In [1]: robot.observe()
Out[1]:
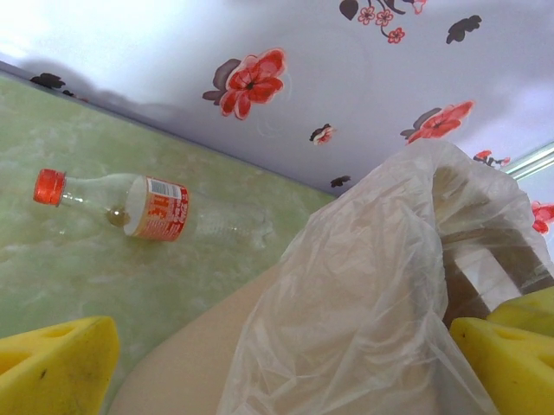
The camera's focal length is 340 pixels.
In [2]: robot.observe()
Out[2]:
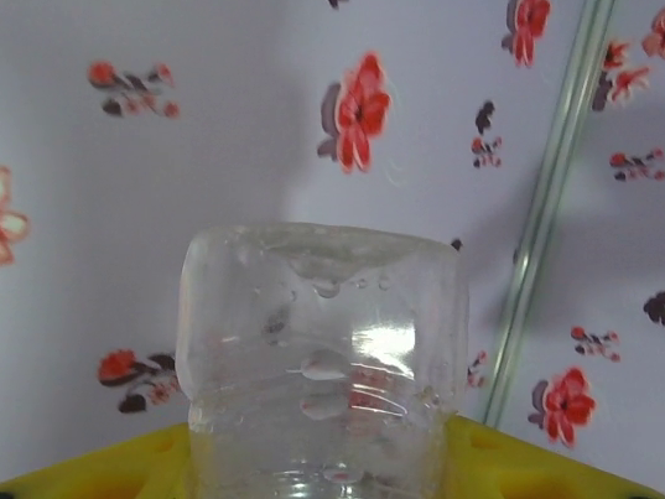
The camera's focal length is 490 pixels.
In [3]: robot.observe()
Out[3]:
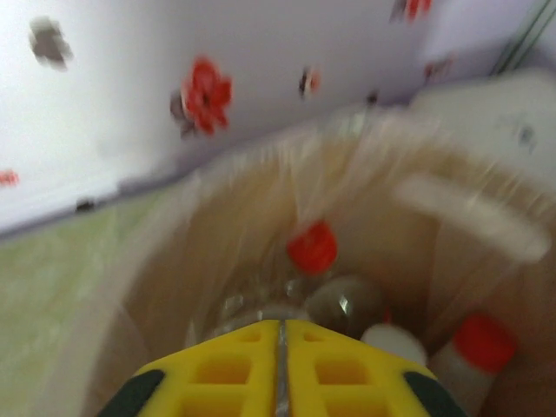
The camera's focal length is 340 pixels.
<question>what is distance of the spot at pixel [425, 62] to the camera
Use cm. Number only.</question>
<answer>57.6</answer>
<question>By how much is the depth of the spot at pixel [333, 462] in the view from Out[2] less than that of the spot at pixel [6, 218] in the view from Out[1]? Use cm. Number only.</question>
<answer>20.7</answer>
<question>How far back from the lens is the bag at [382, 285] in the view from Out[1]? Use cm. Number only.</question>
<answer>8.7</answer>
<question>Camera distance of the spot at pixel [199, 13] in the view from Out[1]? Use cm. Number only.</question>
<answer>35.7</answer>
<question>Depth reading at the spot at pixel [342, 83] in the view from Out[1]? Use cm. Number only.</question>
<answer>46.7</answer>
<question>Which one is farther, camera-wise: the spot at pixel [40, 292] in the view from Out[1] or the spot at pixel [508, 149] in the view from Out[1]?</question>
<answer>spot at pixel [508, 149] in the view from Out[1]</answer>
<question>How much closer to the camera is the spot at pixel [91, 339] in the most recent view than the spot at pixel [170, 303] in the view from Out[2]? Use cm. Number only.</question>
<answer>31.3</answer>
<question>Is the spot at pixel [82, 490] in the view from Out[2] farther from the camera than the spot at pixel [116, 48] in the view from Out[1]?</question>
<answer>no</answer>
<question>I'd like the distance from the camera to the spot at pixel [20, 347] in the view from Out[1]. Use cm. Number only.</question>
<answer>7.2</answer>
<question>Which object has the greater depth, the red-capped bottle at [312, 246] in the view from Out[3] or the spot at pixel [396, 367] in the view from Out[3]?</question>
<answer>red-capped bottle at [312, 246] in the view from Out[3]</answer>
